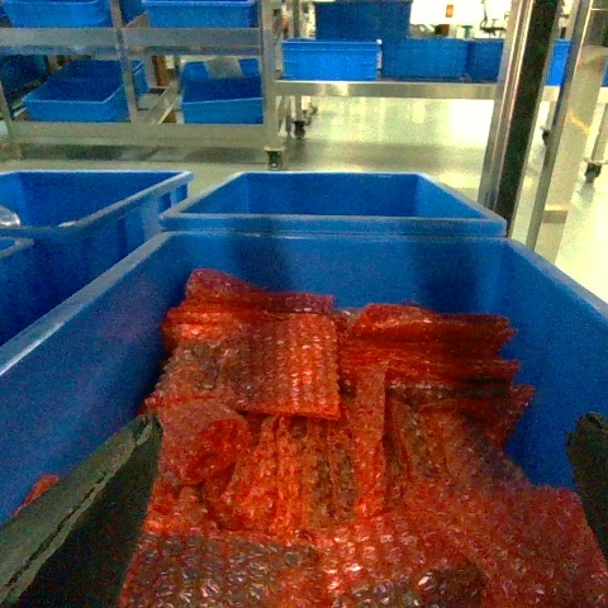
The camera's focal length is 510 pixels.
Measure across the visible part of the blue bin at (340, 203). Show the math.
Physical size ≈ 34.9 cm
Edges: (187, 201), (477, 205)
Size in pixels = √((477 - 187)² + (205 - 201)²) = 290 px
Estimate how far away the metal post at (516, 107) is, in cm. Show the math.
Physical size ≈ 5.5 cm
Edges: (496, 103), (535, 112)
Size in pixels = √((535 - 496)² + (112 - 103)²) = 40 px
Depth = focal length · physical size / size in pixels = 510 · 5.5 / 40 = 70.1 cm
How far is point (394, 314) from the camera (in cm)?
42.2
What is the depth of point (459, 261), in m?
0.50
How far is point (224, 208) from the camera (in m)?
0.75
